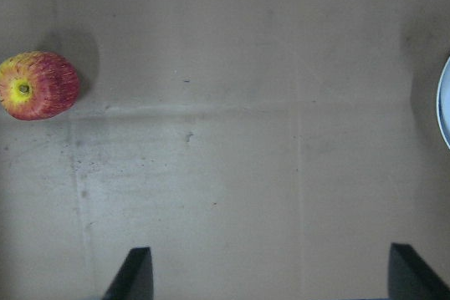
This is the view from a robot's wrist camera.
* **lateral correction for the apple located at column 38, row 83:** left
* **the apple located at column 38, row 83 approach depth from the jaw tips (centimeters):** 20.5
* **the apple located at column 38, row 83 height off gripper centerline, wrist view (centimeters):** 6.7 up
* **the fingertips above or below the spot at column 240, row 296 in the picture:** above
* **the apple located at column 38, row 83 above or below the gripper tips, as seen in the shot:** above
